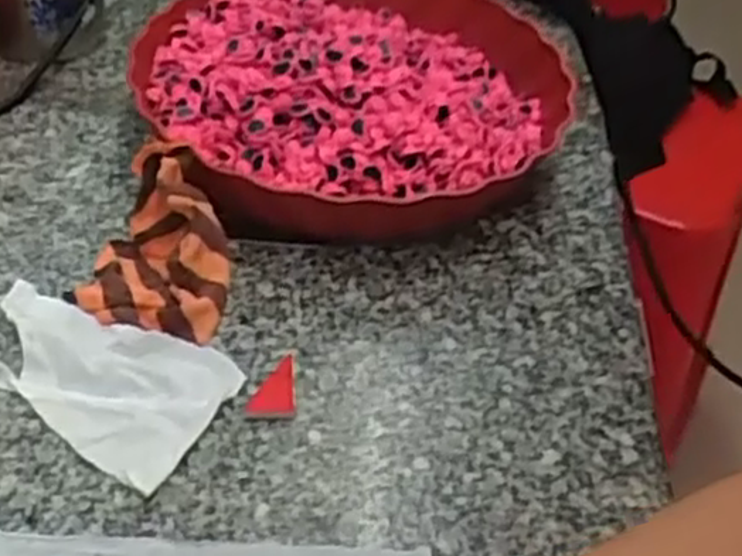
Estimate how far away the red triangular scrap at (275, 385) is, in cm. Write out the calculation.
Endpoints: (287, 354), (287, 418)
Physical size: about 3.0 cm
Apparent size = 418 - 354 = 64 px
Focal length: about 1030 px
Distance from the camera = focal length * physical size / apparent size = 1030 * 3.0 / 64 = 48.3 cm
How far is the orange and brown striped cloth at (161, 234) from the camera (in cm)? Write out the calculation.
Endpoints: (185, 149), (101, 324)
Physical size: about 9.5 cm
Apparent size = sqrt((185 - 101)^2 + (324 - 149)^2) = 194 px
Distance from the camera = focal length * physical size / apparent size = 1030 * 9.5 / 194 = 50.4 cm
